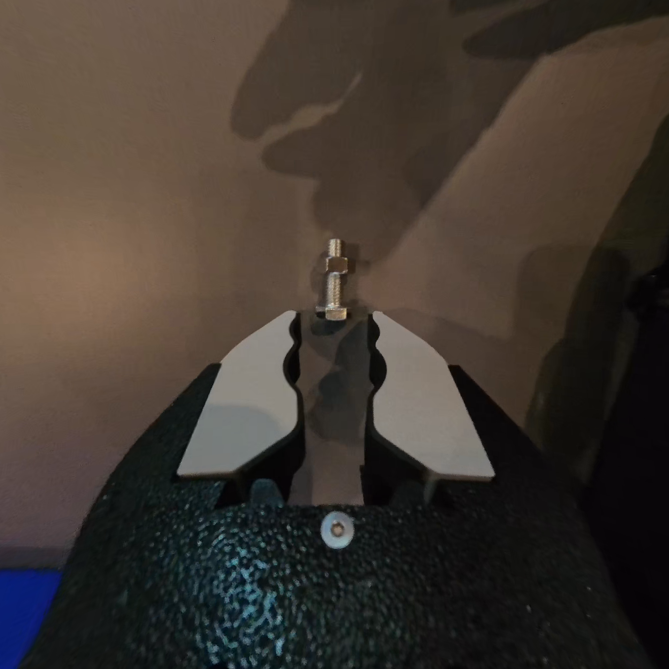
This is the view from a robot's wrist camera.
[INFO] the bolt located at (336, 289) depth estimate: 0.136 meters
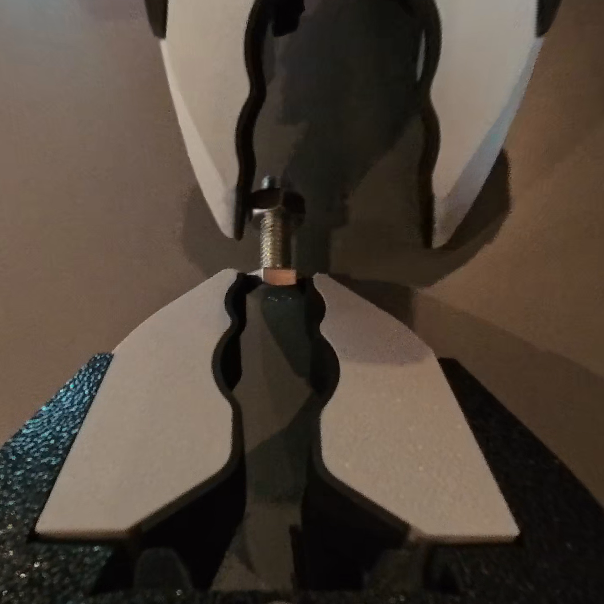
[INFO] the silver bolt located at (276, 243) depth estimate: 0.136 meters
